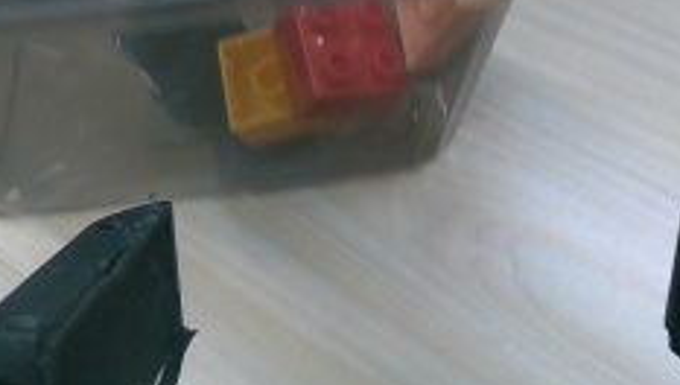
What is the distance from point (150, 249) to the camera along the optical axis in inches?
3.39

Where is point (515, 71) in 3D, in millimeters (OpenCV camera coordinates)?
(74, -51, 263)

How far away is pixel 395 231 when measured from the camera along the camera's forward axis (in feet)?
0.776

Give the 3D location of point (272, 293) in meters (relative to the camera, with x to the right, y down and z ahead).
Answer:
(-0.024, 0.036, 0.229)

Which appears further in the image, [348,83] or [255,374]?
[255,374]

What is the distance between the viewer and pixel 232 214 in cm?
24.3

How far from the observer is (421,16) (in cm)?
16.9

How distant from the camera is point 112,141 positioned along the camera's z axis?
0.199 metres

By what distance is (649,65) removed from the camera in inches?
10.26

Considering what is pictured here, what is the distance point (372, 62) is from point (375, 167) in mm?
69

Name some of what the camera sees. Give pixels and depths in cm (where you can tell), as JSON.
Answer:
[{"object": "red brick", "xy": [342, 51], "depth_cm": 18.2}, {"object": "yellow brick", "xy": [255, 80]}]

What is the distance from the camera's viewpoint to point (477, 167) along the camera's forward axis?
0.245 meters

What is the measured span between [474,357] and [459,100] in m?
0.087

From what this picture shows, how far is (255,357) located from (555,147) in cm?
13.9

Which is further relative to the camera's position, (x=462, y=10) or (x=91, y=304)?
(x=462, y=10)

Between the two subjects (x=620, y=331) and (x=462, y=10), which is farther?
(x=620, y=331)

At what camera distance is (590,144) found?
0.809 feet

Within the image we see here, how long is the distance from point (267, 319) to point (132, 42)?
112 millimetres
